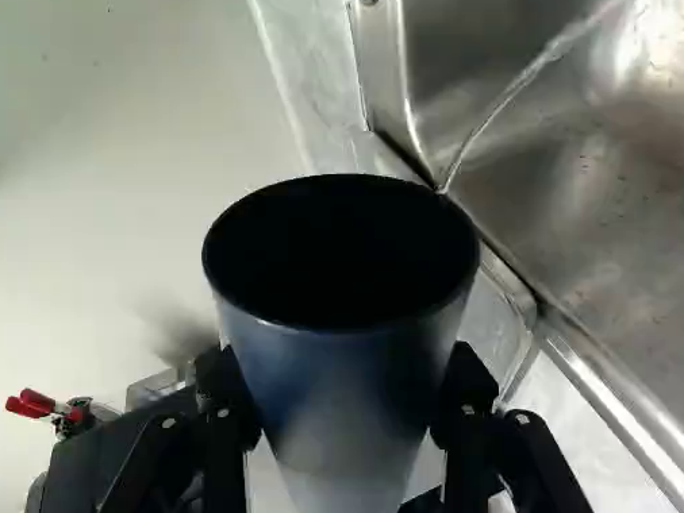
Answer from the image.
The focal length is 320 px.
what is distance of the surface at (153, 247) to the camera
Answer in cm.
It's about 49.2 cm away.
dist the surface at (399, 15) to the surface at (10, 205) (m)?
My estimate is 0.484 m.
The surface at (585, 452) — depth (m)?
It's 0.236 m away.
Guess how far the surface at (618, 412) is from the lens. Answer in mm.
About 188 mm from the camera.
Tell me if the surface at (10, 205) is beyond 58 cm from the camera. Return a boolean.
False
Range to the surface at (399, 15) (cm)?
Its depth is about 26.6 cm.
